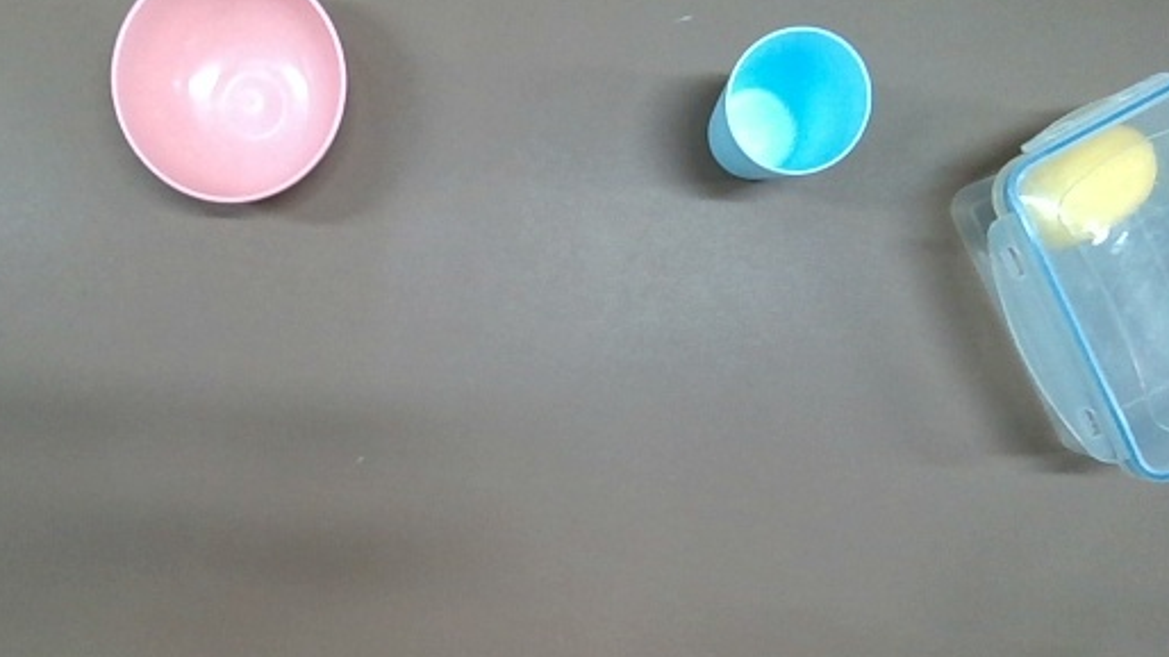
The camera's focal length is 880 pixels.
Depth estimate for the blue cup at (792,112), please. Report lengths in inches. 20.6 in
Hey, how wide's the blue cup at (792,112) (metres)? 0.082 m
